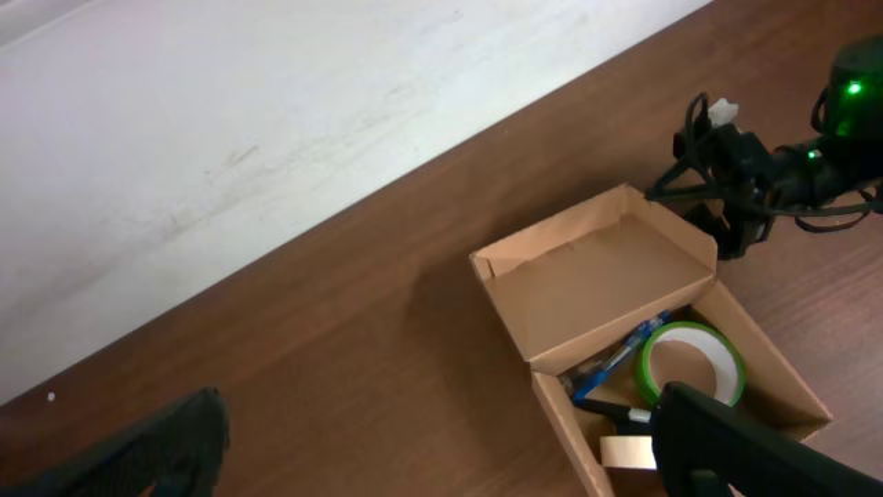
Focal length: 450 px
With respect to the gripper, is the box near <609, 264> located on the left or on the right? Right, no doubt.
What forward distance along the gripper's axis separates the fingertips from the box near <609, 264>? Approx. 36.2cm.
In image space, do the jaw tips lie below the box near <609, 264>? Yes.
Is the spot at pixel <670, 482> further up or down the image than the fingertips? The spot at pixel <670, 482> is further down in the image.
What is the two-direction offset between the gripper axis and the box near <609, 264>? It's 18.1cm to the right and 15.8cm down in the gripper's frame.
